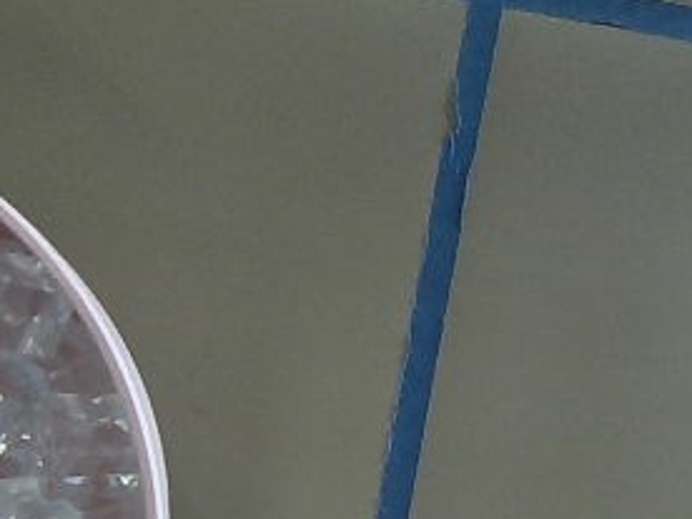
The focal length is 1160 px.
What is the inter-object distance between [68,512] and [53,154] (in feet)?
0.375

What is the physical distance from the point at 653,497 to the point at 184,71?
19.1cm

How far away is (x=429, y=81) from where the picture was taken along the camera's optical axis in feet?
1.159

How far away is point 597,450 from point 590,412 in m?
0.012

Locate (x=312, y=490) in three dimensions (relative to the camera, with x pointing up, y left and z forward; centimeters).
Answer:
(-7.0, 1.0, 35.0)

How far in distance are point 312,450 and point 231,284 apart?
5.5 cm

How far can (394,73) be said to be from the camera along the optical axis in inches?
13.95

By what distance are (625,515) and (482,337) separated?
0.229ft

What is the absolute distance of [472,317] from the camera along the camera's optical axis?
13.73 inches

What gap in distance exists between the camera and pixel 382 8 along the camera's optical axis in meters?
0.356

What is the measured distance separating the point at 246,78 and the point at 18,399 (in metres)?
0.118

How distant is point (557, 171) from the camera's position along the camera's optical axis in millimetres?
349

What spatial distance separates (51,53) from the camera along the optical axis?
0.364 metres

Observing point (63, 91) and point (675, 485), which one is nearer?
point (675, 485)

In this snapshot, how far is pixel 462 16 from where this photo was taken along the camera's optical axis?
1.160ft

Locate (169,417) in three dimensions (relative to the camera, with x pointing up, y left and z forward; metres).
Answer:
(-0.048, 0.053, 0.355)

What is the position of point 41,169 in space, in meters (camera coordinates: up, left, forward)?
(0.026, 0.090, 0.363)

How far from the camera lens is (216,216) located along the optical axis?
1.170 ft

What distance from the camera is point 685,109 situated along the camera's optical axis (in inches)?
13.62
